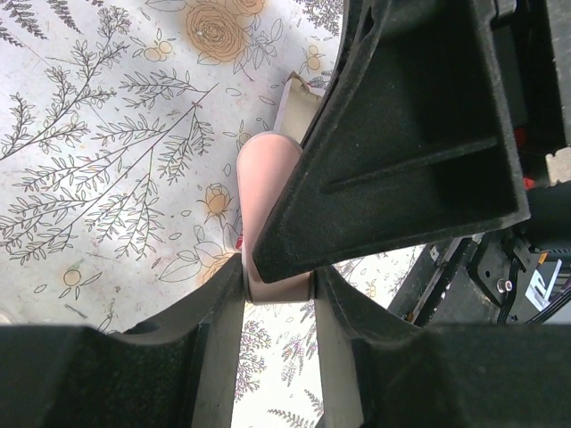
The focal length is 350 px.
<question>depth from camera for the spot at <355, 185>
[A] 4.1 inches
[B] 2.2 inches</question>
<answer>A</answer>
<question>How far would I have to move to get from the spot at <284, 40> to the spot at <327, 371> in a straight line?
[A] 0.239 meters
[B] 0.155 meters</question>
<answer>A</answer>
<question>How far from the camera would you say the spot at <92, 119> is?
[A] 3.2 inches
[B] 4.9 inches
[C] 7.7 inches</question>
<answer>C</answer>
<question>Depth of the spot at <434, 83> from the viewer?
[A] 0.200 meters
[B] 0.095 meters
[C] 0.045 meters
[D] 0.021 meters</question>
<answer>B</answer>
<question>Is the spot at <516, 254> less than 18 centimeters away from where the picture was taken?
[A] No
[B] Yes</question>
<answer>A</answer>
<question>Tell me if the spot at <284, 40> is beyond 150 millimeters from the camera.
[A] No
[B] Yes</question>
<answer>B</answer>
